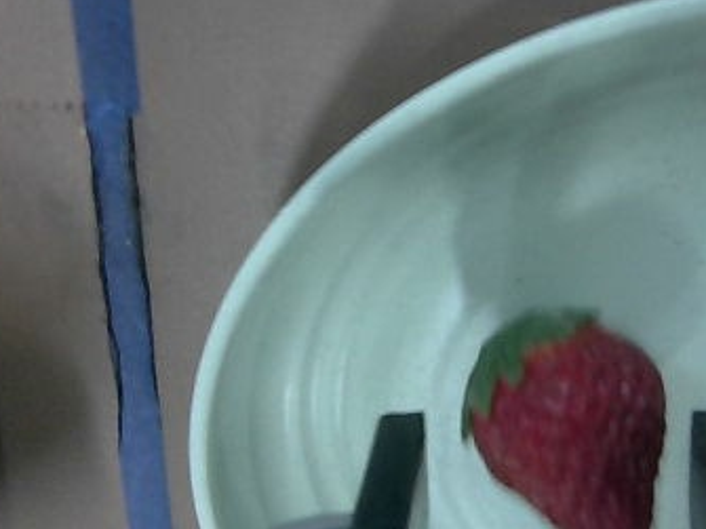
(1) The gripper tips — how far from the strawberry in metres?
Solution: 0.018
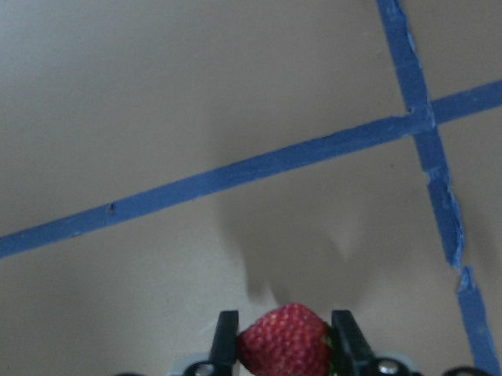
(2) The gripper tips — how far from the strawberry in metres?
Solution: 0.021
